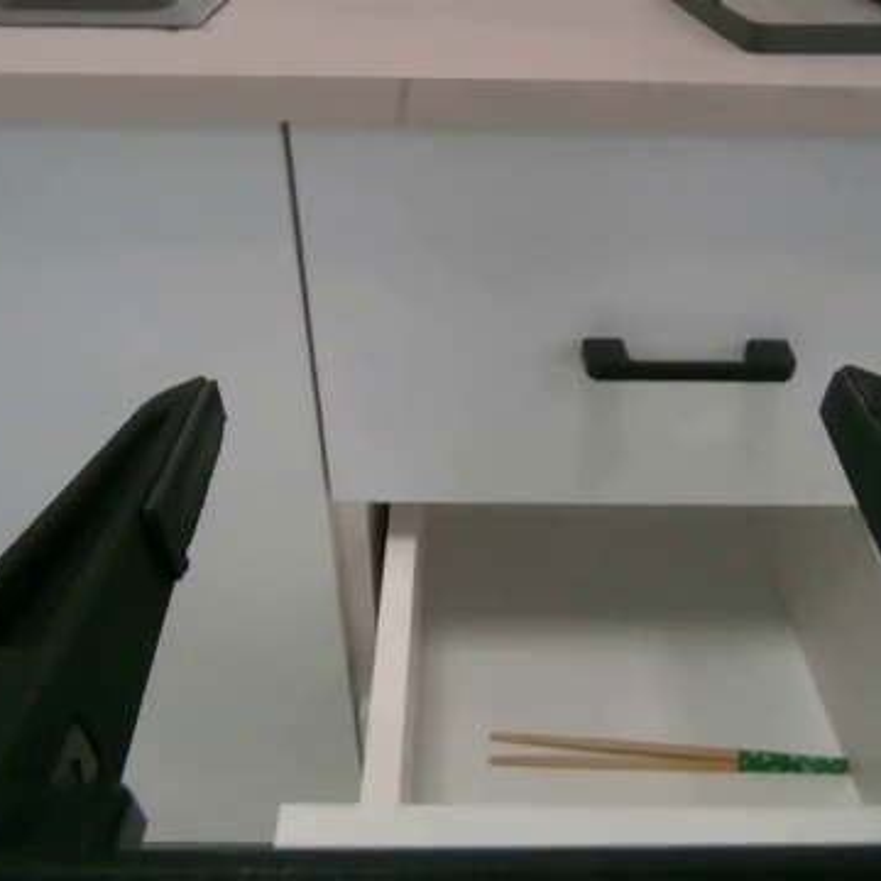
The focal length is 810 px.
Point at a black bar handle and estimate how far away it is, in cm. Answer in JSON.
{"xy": [691, 363], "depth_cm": 38.2}
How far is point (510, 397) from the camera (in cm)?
41.0
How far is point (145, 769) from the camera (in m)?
0.609
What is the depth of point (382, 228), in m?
0.351
